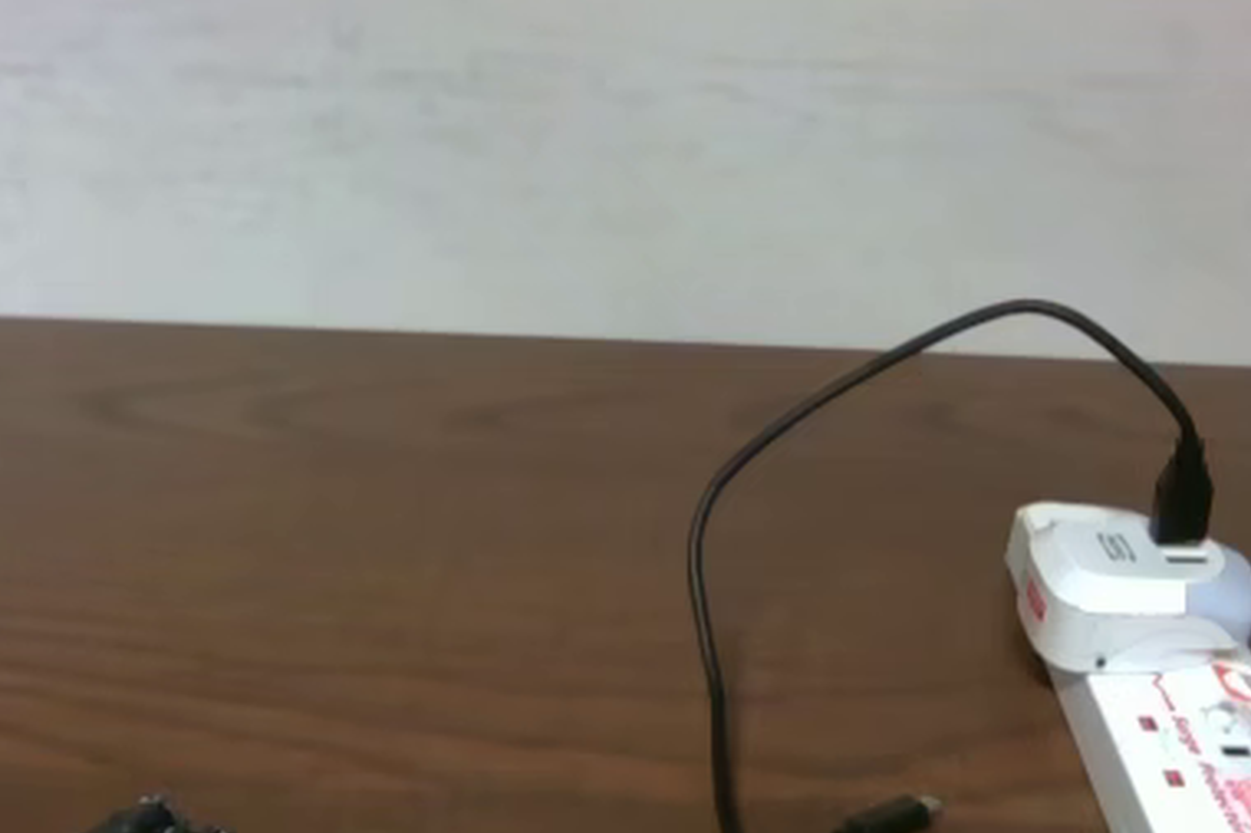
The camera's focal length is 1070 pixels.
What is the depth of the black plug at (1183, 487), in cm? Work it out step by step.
Physical size ≈ 3.5 cm
Endpoints: (1183, 436), (1183, 544)
Size in pixels = 544 - 436 = 108 px
Depth = focal length × physical size / size in pixels = 1070 × 3.5 / 108 = 34.7 cm
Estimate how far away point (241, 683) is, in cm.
35.7
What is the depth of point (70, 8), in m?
0.54
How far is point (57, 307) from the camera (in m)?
0.62
